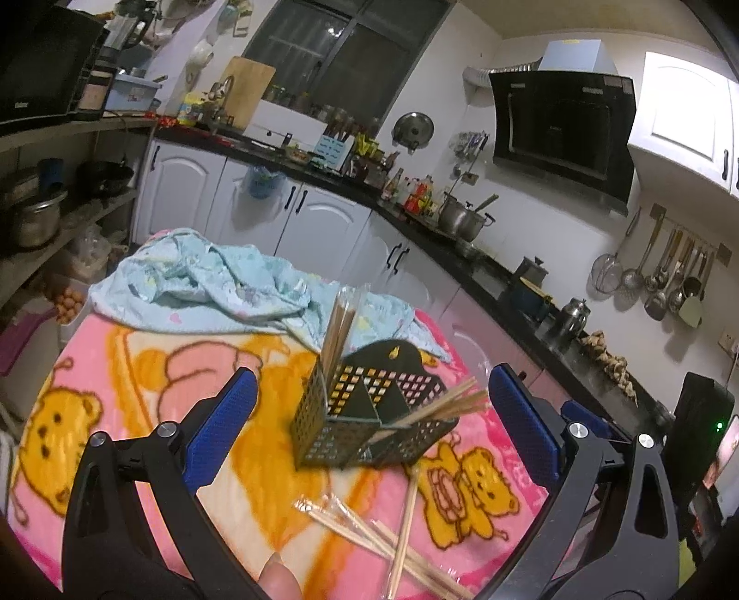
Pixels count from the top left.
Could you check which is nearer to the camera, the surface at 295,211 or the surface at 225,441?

The surface at 225,441

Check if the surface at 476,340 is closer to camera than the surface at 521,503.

No

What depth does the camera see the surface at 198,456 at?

6.3 cm

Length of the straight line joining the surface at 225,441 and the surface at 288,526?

22.5 cm

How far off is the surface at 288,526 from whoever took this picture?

20.8 cm

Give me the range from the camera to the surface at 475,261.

107.2 cm

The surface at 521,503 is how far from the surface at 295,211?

145.9 cm

